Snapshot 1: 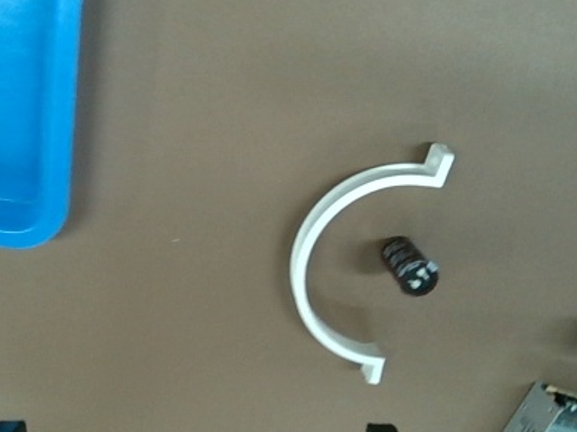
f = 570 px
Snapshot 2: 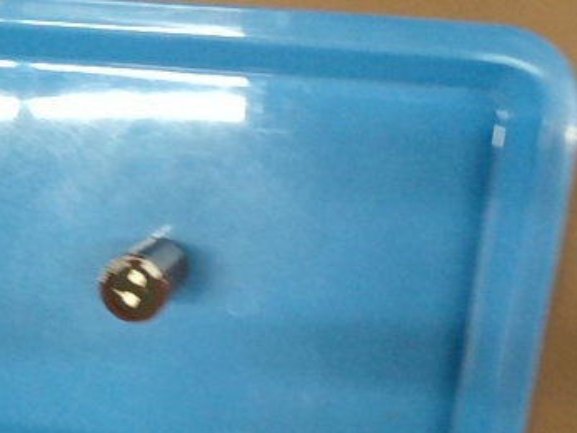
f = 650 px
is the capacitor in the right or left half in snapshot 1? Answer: Right
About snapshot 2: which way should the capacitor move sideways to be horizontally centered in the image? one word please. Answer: Right
